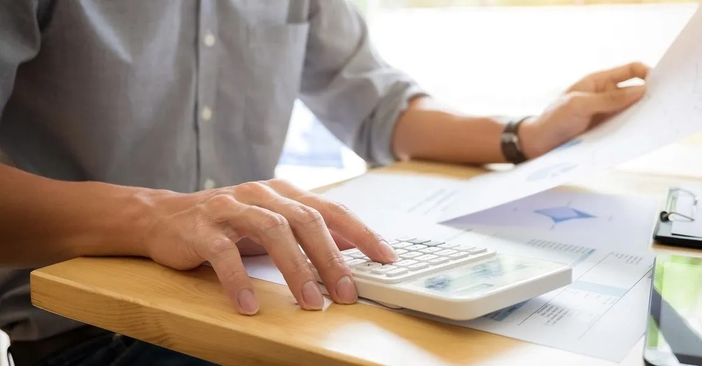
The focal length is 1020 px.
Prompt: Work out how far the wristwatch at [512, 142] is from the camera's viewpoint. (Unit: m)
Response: 1.147 m

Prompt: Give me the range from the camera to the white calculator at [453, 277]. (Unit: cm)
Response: 71.2 cm

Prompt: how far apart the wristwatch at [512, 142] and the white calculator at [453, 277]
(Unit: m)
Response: 0.463 m

